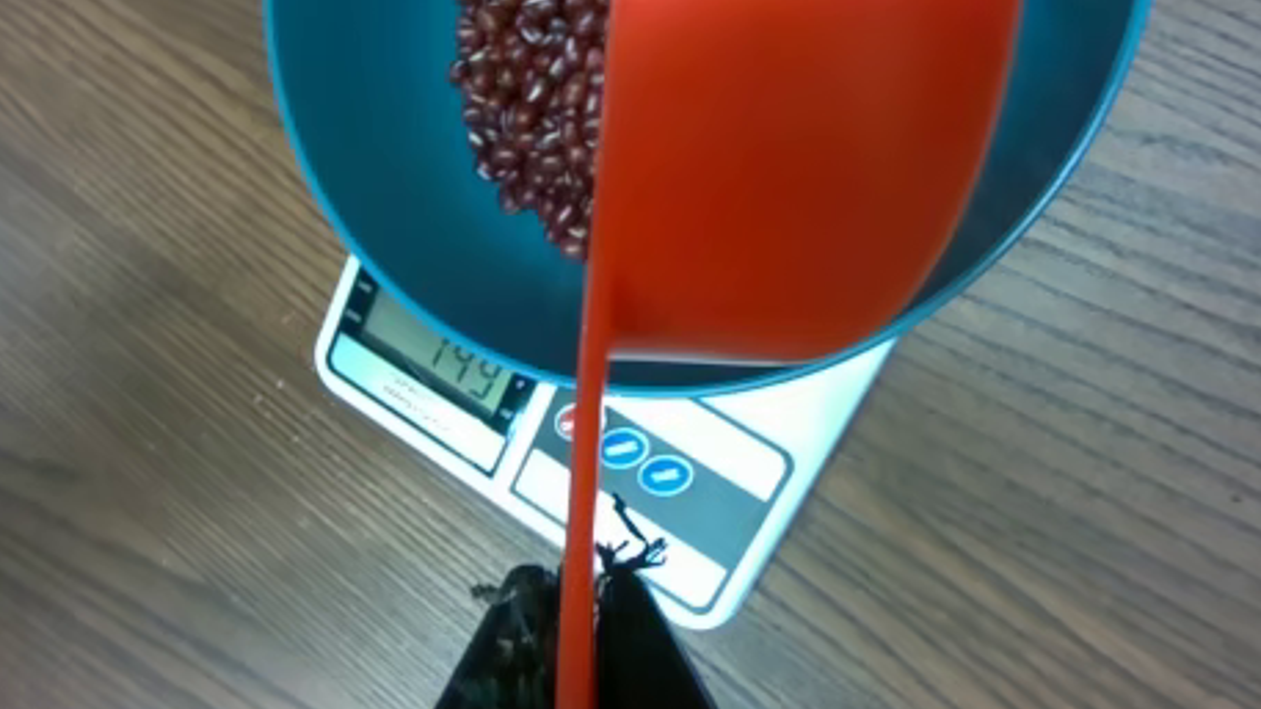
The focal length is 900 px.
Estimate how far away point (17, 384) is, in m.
0.349
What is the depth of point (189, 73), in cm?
32.1
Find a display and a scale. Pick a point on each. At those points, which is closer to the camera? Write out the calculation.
Display: at (434, 362), depth ≈ 27.4 cm
Scale: at (710, 459), depth ≈ 24.3 cm
Comparison: 24.3 < 27.4
Closer: scale
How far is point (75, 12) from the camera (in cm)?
33.8
